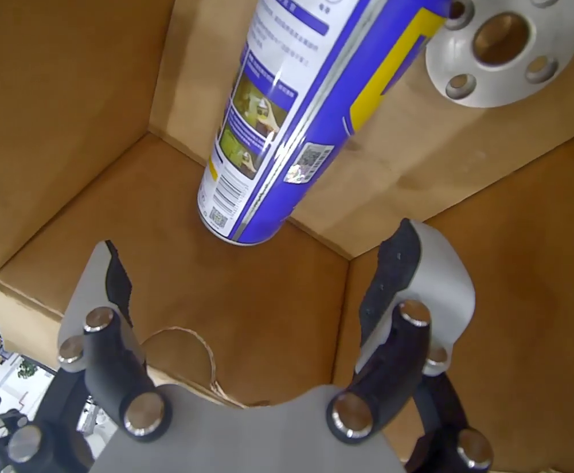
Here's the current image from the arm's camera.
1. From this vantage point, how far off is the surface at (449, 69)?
I'd say 12.0 centimetres.
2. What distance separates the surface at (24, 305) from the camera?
12.8 centimetres or so.
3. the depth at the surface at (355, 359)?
I'd estimate 20.2 centimetres.
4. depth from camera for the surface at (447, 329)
8.7 centimetres or so.
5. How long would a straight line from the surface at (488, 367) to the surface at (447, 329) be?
Roughly 6.5 centimetres in a straight line.
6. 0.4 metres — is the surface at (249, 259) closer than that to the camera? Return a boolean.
true
